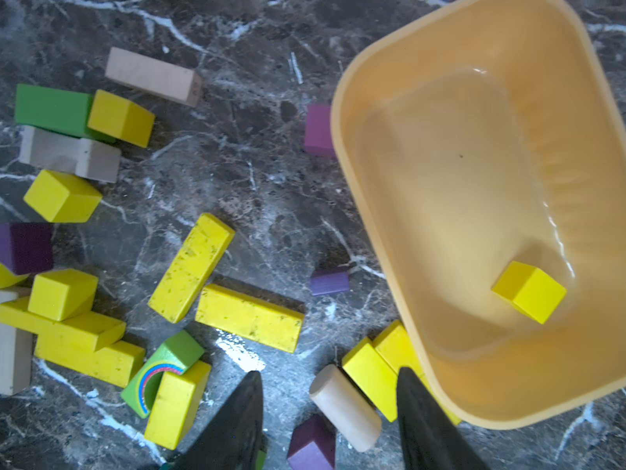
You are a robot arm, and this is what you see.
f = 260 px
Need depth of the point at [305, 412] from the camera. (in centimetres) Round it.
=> 24 centimeters
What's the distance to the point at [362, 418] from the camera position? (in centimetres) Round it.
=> 21 centimeters
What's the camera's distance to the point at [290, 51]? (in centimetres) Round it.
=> 23 centimeters
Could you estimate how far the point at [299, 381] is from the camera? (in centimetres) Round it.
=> 24 centimeters
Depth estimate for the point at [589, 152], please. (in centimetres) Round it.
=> 17 centimeters
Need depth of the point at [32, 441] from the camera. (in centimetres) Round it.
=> 27 centimeters
